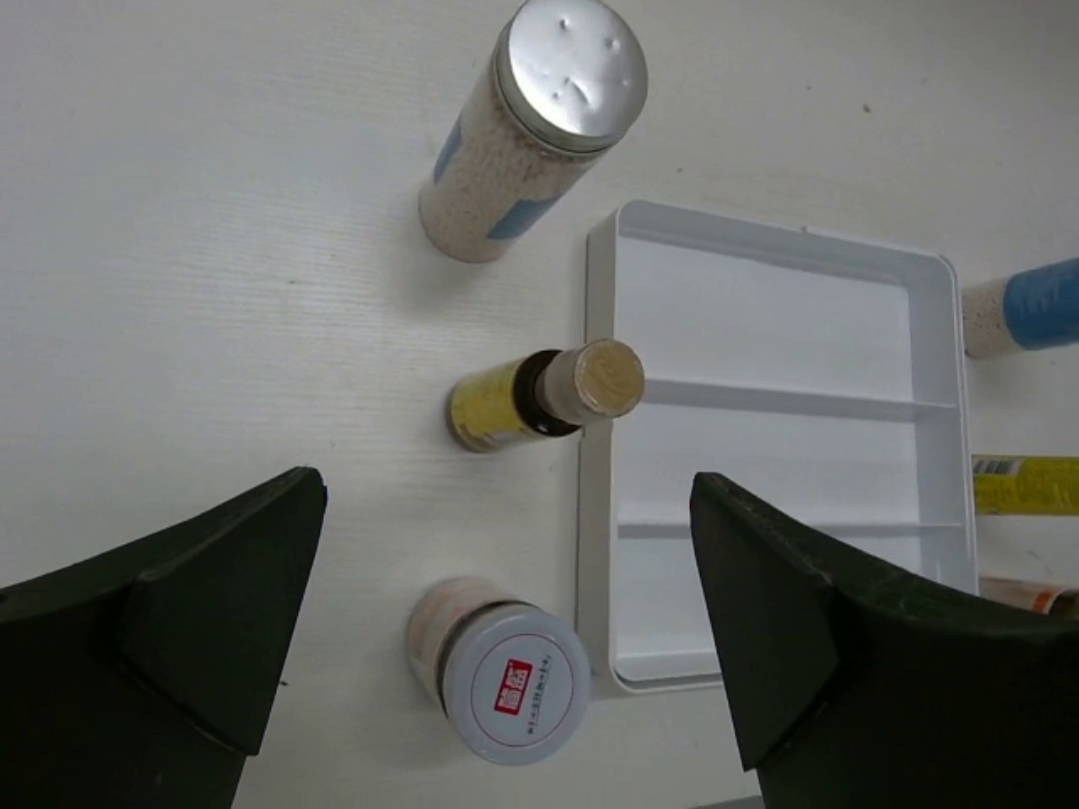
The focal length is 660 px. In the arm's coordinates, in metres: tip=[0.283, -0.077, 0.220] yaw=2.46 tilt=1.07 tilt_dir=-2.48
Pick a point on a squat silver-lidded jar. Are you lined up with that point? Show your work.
Squat silver-lidded jar: at (560, 91)
Going straight down, the gripper lands at: (362, 494)
Offset right in the picture ≈ 0.042 m
Offset up in the picture ≈ 0.142 m
Picture right, in the arm's axes = (cos(yaw), sin(yaw)) = (cos(2.46), sin(2.46)) = (-0.777, 0.630)
Picture up, in the arm's axes = (-sin(yaw), cos(yaw)) = (-0.630, -0.777)
Move = offset right × picture right + offset up × picture up = 0.042 × (-0.777, 0.630) + 0.142 × (-0.630, -0.777) = (-0.122, -0.084) m
New position = tip + move = (0.283, -0.077) + (-0.122, -0.084) = (0.161, -0.161) m
Length of the move = √((-0.122)² + (-0.084)²) = 0.148 m
Lined up (within 0.02 m)? 0.148 ≥ 0.02, so no
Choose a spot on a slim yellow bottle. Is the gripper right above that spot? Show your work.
Slim yellow bottle: at (1014, 484)
Going straight down, the gripper lands at: (362, 494)
Offset right in the picture ≈ 0.418 m
Offset up in the picture ≈ 0.010 m
Picture right, in the arm's axes = (cos(yaw), sin(yaw)) = (cos(2.46), sin(2.46)) = (-0.777, 0.630)
Picture up, in the arm's axes = (-sin(yaw), cos(yaw)) = (-0.630, -0.777)
Move = offset right × picture right + offset up × picture up = 0.418 × (-0.777, 0.630) + 0.010 × (-0.630, -0.777) = (-0.331, 0.256) m
New position = tip + move = (0.283, -0.077) + (-0.331, 0.256) = (-0.048, 0.179) m
Length of the move = √((-0.331)² + 0.256²) = 0.418 m
Lined up (within 0.02 m)? 0.418 ≥ 0.02, so no
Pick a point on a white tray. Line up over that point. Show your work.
White tray: at (799, 353)
Going straight down, the gripper lands at: (362, 494)
Offset right in the picture ≈ 0.283 m
Offset up in the picture ≈ 0.097 m
Picture right, in the arm's axes = (cos(yaw), sin(yaw)) = (cos(2.46), sin(2.46)) = (-0.777, 0.630)
Picture up, in the arm's axes = (-sin(yaw), cos(yaw)) = (-0.630, -0.777)
Move = offset right × picture right + offset up × picture up = 0.283 × (-0.777, 0.630) + 0.097 × (-0.630, -0.777) = (-0.281, 0.103) m
New position = tip + move = (0.283, -0.077) + (-0.281, 0.103) = (0.002, 0.026) m
Length of the move = √((-0.281)² + 0.103²) = 0.299 m
Lined up already (within 0.02 m)? 0.299 ≥ 0.02, so no
